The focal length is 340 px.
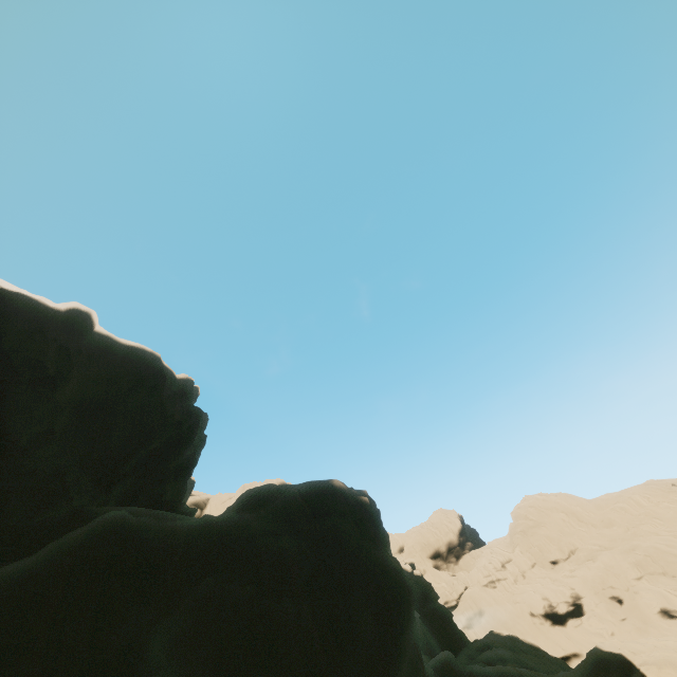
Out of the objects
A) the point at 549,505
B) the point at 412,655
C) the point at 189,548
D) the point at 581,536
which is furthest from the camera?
the point at 549,505

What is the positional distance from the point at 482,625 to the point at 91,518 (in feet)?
193

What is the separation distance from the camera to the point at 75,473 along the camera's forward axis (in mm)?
22984

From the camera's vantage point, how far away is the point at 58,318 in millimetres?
28250

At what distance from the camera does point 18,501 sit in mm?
19719

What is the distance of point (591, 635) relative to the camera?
4472 cm

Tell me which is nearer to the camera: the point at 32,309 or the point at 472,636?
the point at 32,309

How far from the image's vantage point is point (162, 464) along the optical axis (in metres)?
29.8

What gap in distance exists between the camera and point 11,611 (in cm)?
1431

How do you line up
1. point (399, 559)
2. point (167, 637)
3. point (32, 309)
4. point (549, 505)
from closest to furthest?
point (167, 637) < point (32, 309) < point (399, 559) < point (549, 505)

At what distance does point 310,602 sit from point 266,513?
24.4ft

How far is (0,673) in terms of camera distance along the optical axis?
12.7m

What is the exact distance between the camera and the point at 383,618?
1479 centimetres

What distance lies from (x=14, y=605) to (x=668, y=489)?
246 ft

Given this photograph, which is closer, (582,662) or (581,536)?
(582,662)

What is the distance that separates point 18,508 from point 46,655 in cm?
961

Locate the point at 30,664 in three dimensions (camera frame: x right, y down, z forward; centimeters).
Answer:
(-1213, 1283, 1331)

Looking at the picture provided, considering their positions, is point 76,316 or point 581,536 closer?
point 76,316

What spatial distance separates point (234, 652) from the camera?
1242cm

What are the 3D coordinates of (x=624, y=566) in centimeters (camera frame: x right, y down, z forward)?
(3849, 3066, 4553)

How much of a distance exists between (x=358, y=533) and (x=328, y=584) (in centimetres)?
375

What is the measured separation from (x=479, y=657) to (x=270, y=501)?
2240cm

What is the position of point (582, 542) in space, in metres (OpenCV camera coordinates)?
(39.30, 32.82, 54.56)
